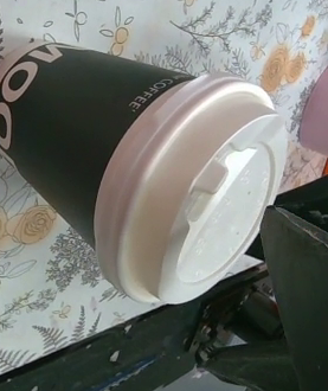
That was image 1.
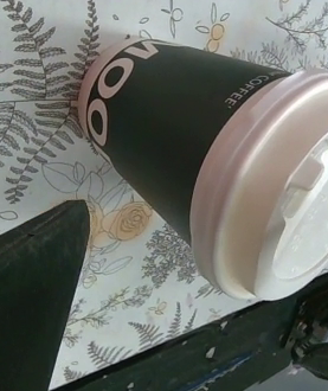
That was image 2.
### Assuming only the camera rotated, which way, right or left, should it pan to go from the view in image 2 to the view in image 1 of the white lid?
right

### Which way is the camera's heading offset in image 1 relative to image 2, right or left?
right

